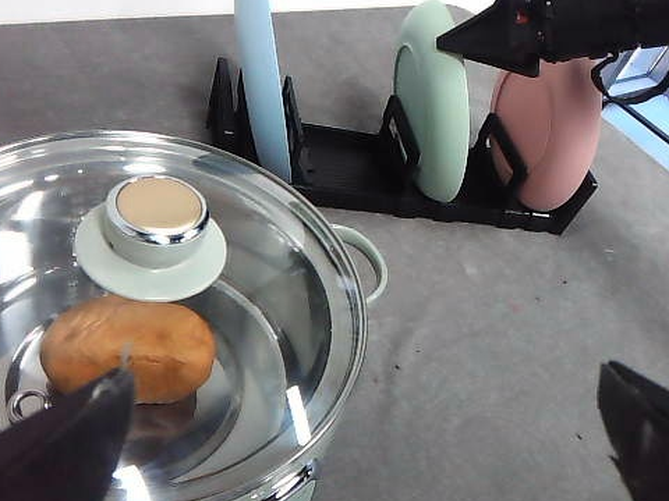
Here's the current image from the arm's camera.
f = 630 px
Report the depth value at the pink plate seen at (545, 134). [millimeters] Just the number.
613

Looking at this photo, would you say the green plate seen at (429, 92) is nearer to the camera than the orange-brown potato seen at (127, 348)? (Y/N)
N

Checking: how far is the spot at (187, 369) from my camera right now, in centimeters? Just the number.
36.6

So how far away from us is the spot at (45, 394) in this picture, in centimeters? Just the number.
38.7

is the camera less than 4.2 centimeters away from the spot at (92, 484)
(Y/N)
N

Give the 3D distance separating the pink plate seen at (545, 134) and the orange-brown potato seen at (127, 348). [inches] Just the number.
17.5

